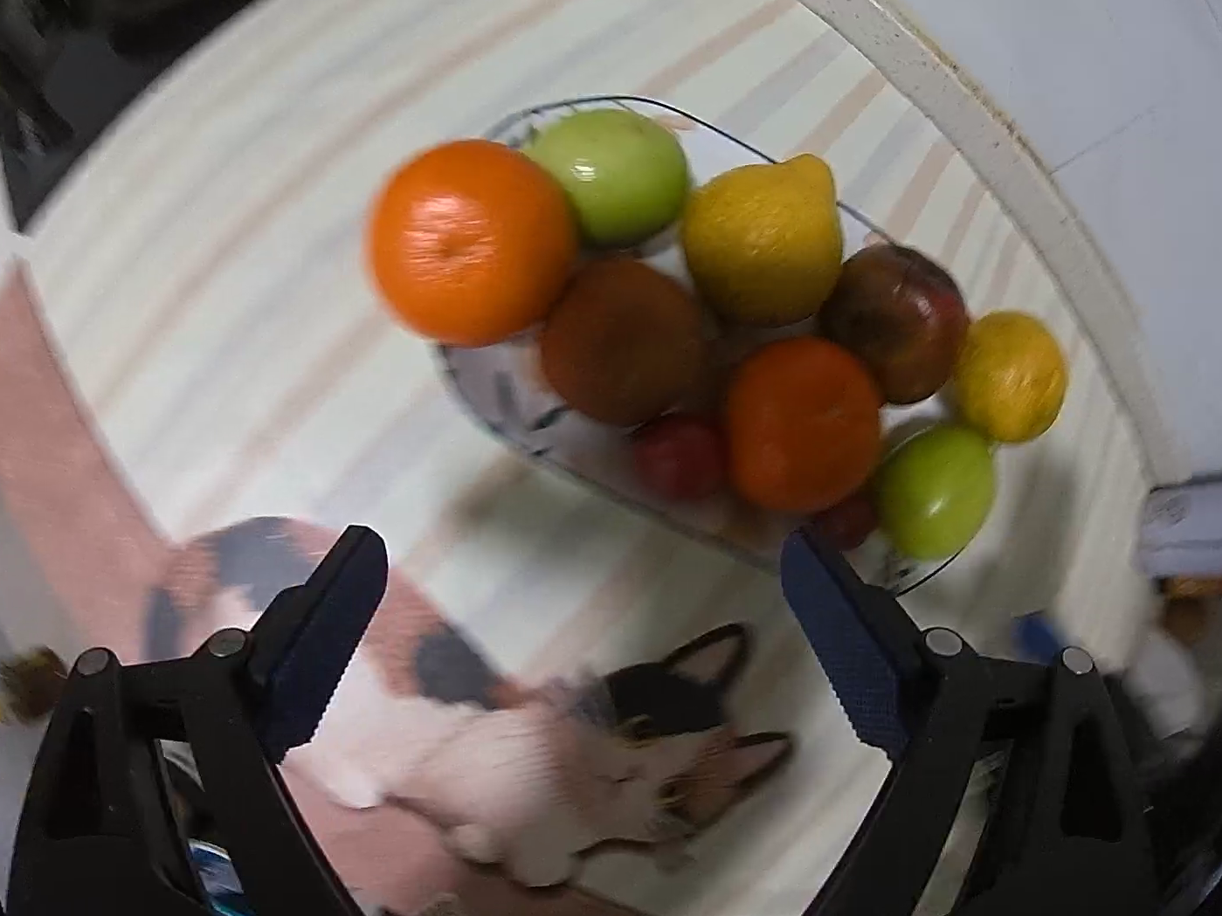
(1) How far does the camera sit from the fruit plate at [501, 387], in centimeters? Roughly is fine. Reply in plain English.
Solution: The z-distance from the camera to the fruit plate at [501, 387] is 19 cm.
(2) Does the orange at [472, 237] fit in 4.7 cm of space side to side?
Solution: no
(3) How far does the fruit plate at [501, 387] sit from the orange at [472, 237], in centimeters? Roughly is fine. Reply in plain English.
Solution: The actual distance between the orange at [472, 237] and the fruit plate at [501, 387] is close to 7 cm.
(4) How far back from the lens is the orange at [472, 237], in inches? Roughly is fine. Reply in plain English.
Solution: Looking through the camera, the orange at [472, 237] is about 5 in away.
